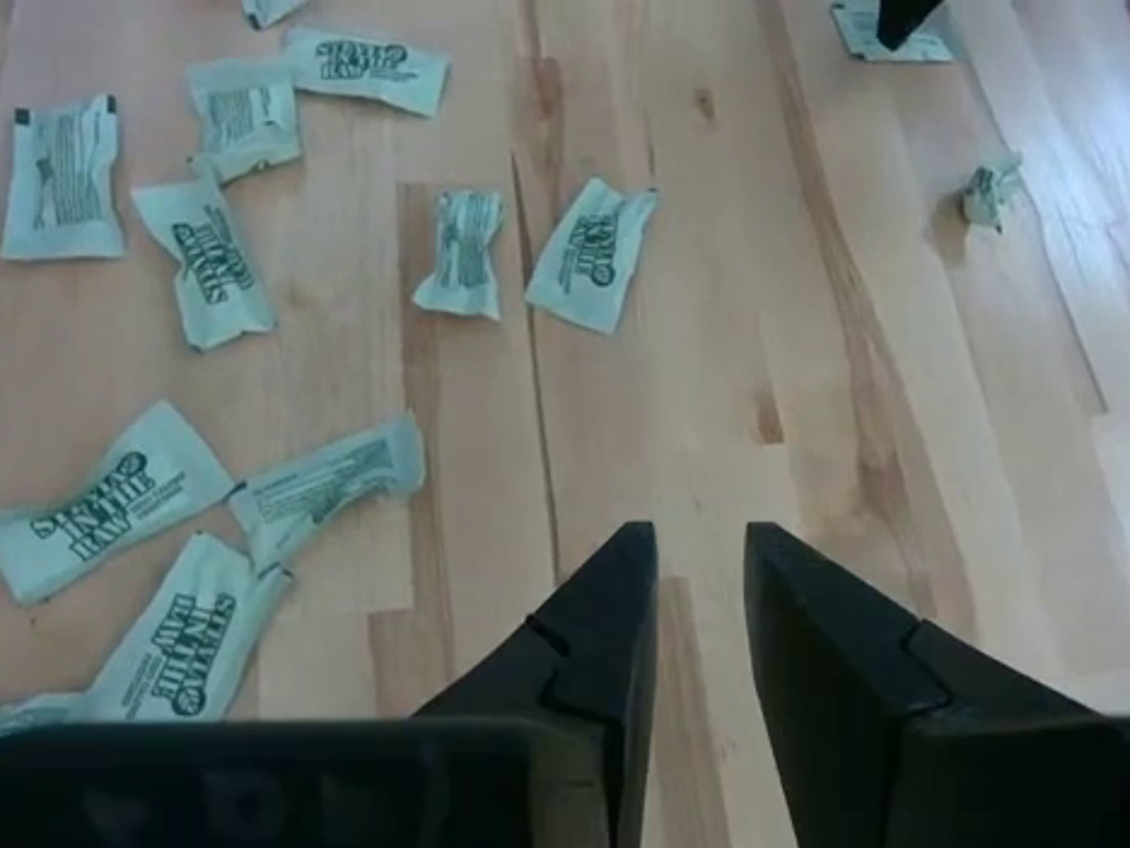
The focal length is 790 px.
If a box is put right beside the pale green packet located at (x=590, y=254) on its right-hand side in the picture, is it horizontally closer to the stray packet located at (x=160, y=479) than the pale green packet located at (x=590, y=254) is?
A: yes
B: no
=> B
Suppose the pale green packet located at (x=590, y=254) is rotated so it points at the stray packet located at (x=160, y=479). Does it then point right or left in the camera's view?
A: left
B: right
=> A
